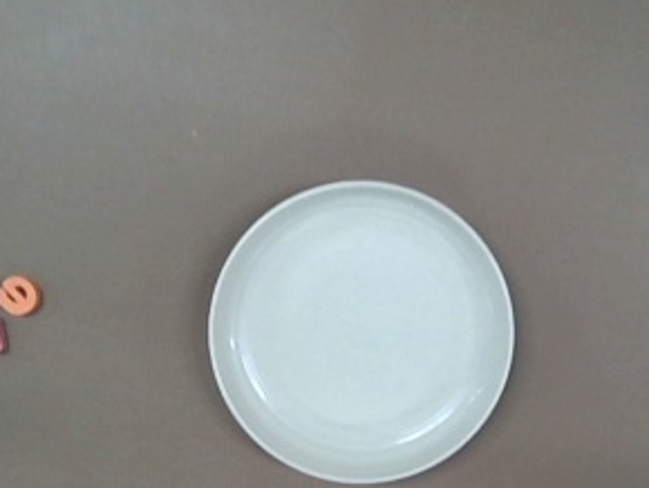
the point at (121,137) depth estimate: 0.588 metres
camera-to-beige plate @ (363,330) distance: 0.580 metres
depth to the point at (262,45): 0.579 metres
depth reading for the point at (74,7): 0.586 metres
